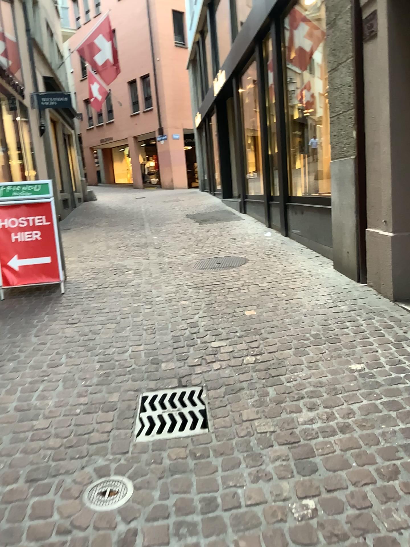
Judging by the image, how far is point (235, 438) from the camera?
2135mm

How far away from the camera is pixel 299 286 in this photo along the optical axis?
168 inches

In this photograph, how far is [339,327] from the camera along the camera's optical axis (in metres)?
3.26

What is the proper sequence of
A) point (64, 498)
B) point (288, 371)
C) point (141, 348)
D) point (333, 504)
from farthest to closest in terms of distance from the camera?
point (141, 348) > point (288, 371) > point (64, 498) > point (333, 504)

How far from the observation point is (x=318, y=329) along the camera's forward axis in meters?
3.26

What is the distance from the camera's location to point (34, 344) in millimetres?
3480

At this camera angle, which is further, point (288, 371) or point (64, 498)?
point (288, 371)

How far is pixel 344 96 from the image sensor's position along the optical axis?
4156 millimetres

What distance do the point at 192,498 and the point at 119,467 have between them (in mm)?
391

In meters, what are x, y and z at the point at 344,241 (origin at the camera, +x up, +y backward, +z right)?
(0.25, -4.41, 1.35)

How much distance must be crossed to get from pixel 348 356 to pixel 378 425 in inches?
29.1

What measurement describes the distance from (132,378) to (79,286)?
2353 millimetres

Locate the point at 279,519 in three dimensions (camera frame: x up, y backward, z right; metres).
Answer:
(-0.90, -1.63, 0.27)

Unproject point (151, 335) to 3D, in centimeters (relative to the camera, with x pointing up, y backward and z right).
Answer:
(-52, -349, -40)

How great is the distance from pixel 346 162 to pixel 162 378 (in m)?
2.75

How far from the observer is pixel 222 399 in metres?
2.51

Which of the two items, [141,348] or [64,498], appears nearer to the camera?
[64,498]

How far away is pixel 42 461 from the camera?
6.79 feet

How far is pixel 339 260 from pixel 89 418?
10.1ft

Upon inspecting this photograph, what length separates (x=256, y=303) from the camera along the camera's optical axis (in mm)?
3938

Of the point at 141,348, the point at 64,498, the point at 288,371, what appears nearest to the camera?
the point at 64,498

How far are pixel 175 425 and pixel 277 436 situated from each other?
530 millimetres
